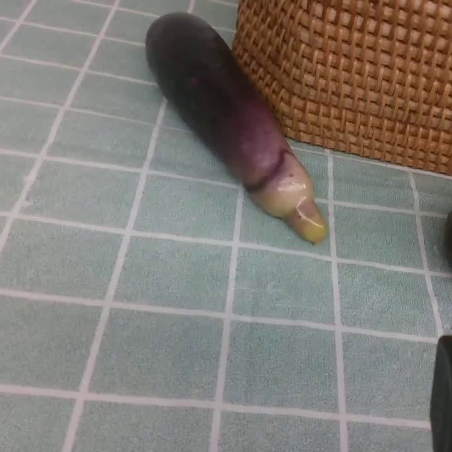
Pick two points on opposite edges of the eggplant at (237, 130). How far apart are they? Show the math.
Physical span ≈ 3.8 cm
Edge pixels: (209, 149), (270, 108)
Span in pixels = √((270 − 209)² + (149 − 108)²) = 73 px
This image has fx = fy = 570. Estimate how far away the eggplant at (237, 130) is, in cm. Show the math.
Distance = focal length × physical span ÷ span in pixels = 570 × 3.8 ÷ 73 = 29.7 cm
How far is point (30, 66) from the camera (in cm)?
33.2
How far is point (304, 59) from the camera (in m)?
0.291
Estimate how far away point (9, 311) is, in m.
0.219
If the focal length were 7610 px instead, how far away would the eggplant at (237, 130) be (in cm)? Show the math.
Distance = focal length × physical span ÷ span in pixels = 7610 × 3.8 ÷ 73 = 396.1 cm
